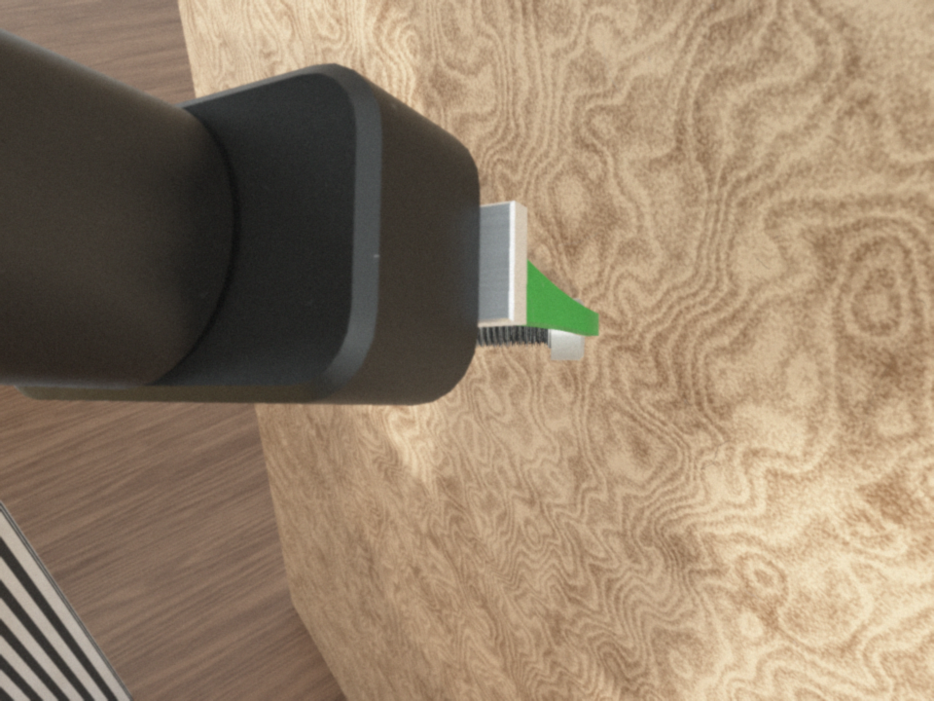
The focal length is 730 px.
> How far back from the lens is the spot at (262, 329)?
101 mm
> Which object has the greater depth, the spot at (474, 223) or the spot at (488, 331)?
the spot at (488, 331)
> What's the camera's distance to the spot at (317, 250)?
97 mm
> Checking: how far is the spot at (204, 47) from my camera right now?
528 mm
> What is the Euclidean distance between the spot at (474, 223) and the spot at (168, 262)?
47 mm
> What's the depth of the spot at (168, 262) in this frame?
93 mm
